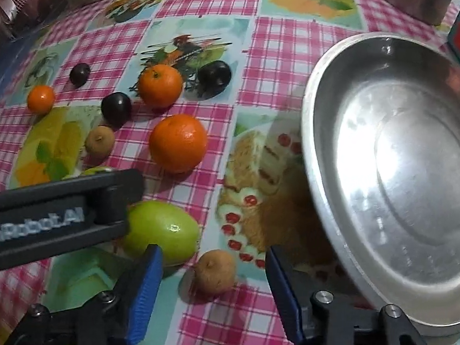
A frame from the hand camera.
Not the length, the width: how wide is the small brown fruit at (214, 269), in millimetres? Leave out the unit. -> 23
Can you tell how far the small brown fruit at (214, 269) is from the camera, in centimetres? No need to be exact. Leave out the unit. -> 13
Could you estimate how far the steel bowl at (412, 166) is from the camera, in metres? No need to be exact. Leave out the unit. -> 0.14
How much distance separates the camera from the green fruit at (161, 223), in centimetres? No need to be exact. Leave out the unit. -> 13
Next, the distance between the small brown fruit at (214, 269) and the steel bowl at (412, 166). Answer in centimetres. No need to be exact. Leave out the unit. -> 16
